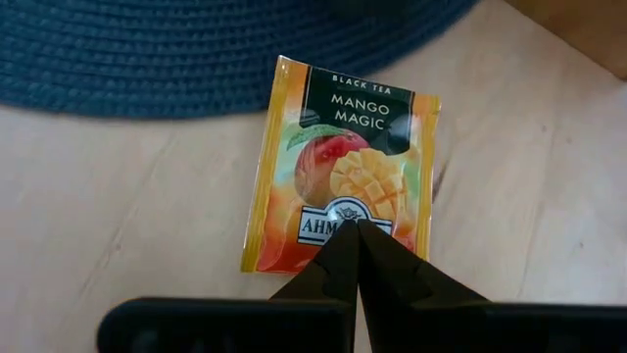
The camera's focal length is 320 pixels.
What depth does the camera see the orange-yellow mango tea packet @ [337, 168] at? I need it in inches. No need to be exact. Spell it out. Four inches
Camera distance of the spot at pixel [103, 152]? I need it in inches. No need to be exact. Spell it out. Four inches
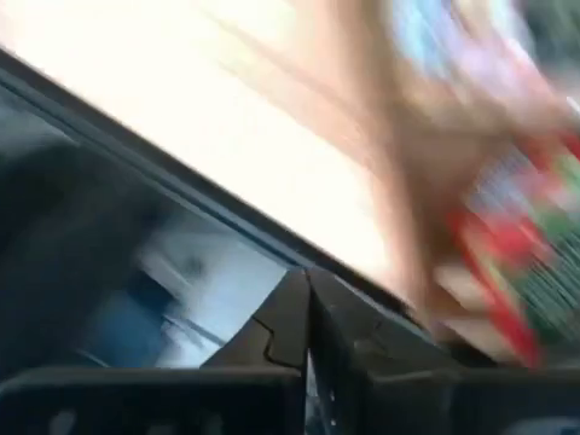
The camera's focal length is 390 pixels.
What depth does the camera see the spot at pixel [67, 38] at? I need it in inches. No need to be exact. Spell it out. Eight inches
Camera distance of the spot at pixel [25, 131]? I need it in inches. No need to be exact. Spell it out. Ten inches
